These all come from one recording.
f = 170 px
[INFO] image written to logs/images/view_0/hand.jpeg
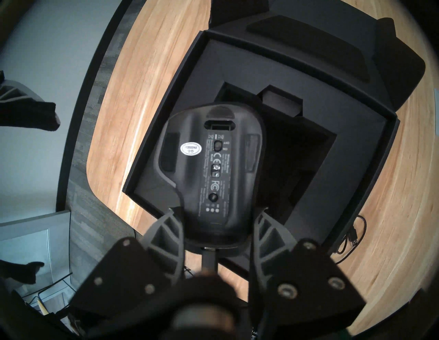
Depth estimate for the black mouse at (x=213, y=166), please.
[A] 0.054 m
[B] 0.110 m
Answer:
B
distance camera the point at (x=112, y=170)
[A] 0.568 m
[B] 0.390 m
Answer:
B
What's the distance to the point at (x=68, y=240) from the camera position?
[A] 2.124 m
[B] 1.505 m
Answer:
B
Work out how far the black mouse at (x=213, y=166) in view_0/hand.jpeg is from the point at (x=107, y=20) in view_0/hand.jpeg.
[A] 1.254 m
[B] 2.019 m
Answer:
B
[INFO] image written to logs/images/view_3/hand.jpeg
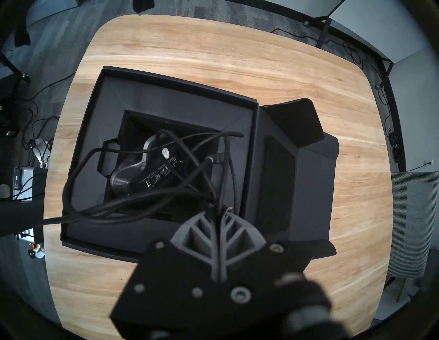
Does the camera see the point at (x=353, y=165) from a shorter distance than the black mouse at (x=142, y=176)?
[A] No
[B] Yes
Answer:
A
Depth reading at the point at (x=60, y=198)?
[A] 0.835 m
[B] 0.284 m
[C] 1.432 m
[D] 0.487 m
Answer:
B
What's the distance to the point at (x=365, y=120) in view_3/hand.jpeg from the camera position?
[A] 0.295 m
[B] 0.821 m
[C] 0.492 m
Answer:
C
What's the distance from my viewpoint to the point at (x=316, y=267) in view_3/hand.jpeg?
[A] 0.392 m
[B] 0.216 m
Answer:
A
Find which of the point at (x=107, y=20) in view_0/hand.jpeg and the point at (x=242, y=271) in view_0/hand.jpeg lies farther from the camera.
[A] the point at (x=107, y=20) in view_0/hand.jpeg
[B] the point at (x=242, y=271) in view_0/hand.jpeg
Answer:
A
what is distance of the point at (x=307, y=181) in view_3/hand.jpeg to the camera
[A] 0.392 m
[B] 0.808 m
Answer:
A
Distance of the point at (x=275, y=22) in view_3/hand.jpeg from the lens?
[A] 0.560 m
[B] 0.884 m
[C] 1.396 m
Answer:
C
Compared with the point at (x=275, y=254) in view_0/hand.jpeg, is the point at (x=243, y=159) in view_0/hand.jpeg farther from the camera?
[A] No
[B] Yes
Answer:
B
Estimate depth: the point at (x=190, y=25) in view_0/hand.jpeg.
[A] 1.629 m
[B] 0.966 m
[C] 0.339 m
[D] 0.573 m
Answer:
C
